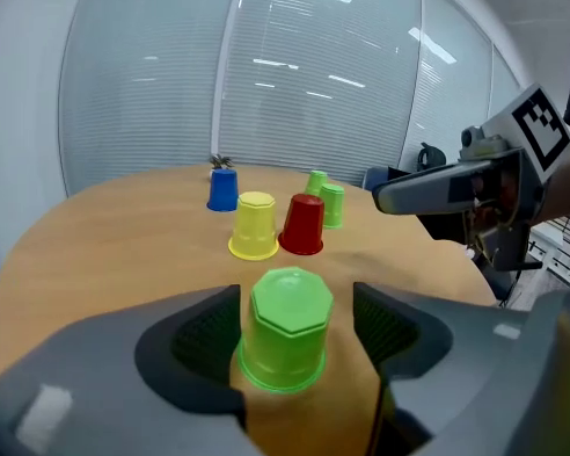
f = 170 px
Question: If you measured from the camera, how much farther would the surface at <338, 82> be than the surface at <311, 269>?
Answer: approximately 43.9 cm

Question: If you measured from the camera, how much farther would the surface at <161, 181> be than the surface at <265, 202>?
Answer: approximately 24.8 cm

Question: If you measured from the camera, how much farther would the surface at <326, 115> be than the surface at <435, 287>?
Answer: approximately 54.9 cm

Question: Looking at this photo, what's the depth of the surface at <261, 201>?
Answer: approximately 22.3 cm

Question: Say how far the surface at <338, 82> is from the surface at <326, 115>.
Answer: approximately 18.9 cm

